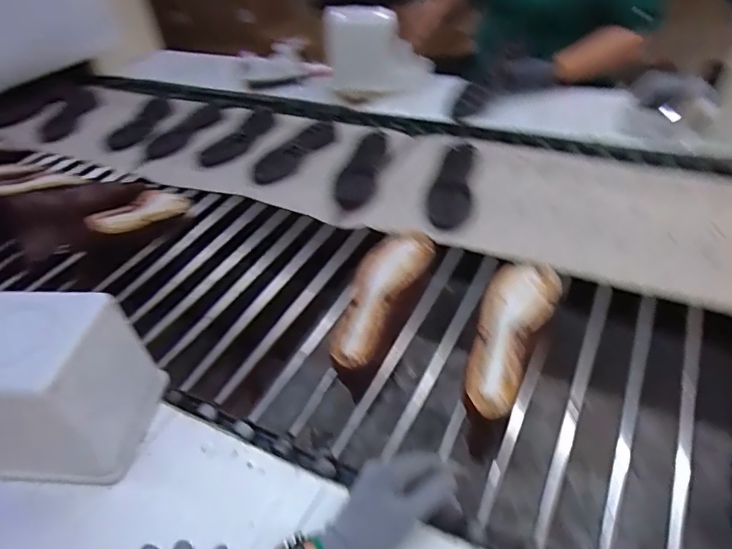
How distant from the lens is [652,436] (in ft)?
2.294

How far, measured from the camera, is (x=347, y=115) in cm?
119.4

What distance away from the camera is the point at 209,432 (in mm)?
557

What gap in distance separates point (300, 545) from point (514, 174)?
77.8 cm

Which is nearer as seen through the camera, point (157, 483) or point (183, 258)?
point (157, 483)

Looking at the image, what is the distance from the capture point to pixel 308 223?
36.53 inches

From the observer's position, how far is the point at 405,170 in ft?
3.199

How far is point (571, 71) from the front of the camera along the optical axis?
3.769 ft

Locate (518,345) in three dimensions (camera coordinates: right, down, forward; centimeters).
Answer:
(18.3, 8.6, 58.9)

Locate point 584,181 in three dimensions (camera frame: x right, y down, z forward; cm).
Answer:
(40.5, -17.3, 90.9)

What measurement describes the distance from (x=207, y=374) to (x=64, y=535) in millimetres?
235

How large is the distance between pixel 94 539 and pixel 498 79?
115.0 cm

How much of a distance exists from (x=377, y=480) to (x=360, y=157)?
0.742 meters

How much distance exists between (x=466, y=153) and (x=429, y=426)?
0.570 metres

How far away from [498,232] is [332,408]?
418 mm

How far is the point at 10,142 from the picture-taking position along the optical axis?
123.4 centimetres

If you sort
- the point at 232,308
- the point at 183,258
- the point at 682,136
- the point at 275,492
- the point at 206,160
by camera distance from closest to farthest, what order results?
the point at 275,492 → the point at 232,308 → the point at 183,258 → the point at 682,136 → the point at 206,160

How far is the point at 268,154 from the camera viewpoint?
108.9 centimetres

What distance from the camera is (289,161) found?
42.19 inches

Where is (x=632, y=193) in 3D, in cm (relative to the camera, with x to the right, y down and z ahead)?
(47.5, -14.4, 87.5)

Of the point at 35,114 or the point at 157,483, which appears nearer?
the point at 157,483

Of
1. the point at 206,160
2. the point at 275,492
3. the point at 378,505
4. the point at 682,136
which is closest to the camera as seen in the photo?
the point at 378,505

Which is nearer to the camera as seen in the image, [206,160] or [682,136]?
[682,136]
